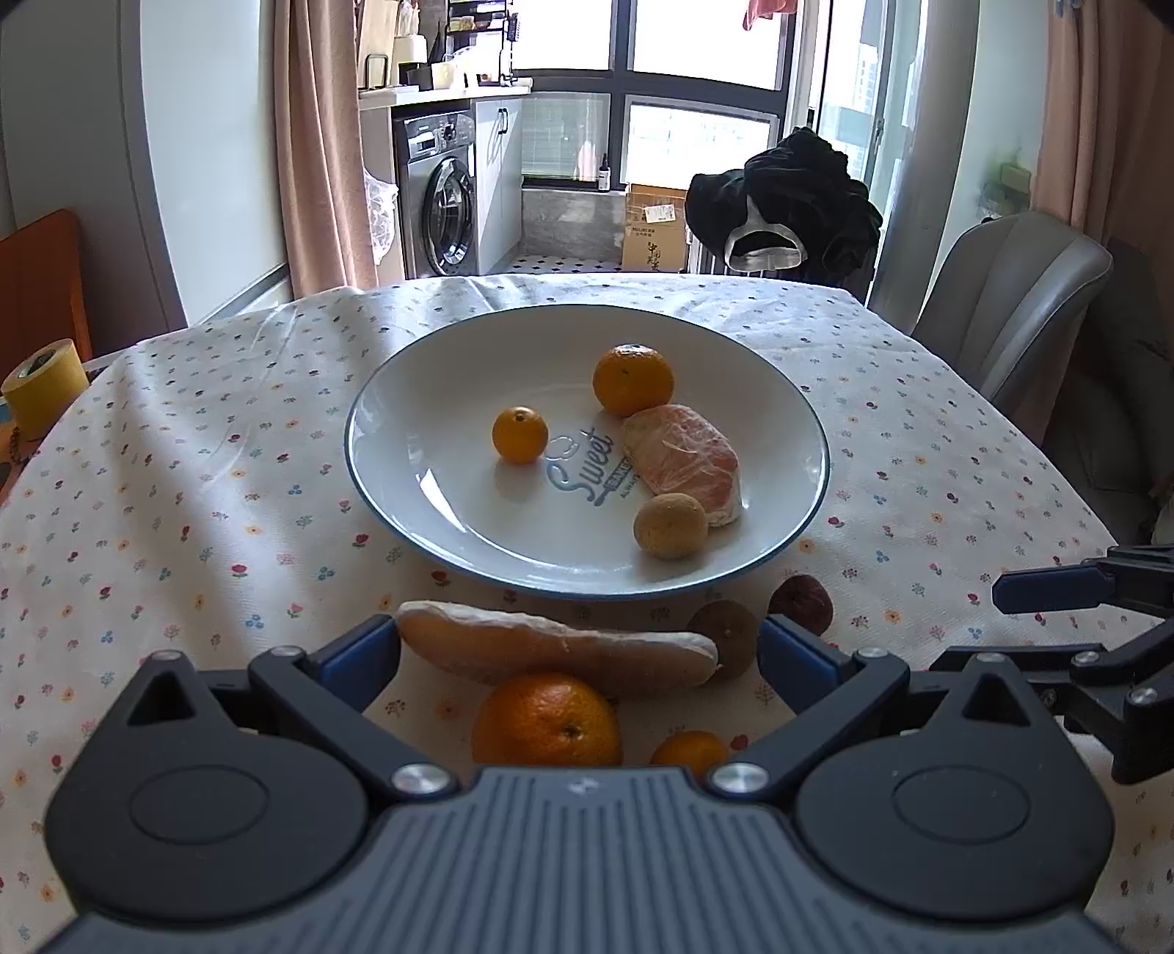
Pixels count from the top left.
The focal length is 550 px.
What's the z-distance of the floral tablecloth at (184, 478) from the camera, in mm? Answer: Looks like 221 millimeters.
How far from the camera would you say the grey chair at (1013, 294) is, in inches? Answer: It's 30.7 inches away.
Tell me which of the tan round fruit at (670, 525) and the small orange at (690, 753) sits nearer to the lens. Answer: The nearer one is the small orange.
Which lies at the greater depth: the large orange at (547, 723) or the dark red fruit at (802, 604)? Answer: That's the dark red fruit.
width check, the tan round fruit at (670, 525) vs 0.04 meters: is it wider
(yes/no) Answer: no
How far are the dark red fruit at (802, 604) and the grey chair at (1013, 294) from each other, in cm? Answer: It's about 108.0 centimeters.
